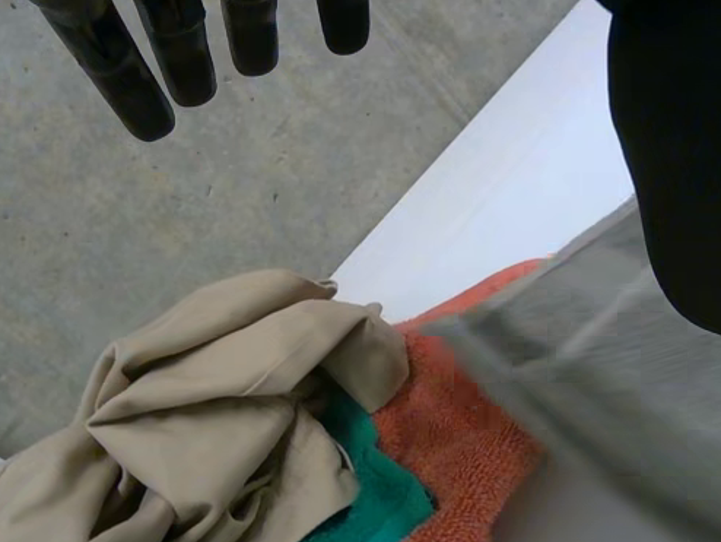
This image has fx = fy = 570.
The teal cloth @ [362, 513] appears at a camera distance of 24 centimetres.
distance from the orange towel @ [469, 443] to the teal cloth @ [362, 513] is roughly 5 centimetres
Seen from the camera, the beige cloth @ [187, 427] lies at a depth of 25 centimetres.
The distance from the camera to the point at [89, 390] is 28 centimetres.
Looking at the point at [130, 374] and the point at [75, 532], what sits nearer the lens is the point at [75, 532].
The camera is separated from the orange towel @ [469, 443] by 23 centimetres.
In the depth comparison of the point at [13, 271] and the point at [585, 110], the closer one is the point at [585, 110].
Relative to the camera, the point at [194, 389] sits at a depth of 25 centimetres.
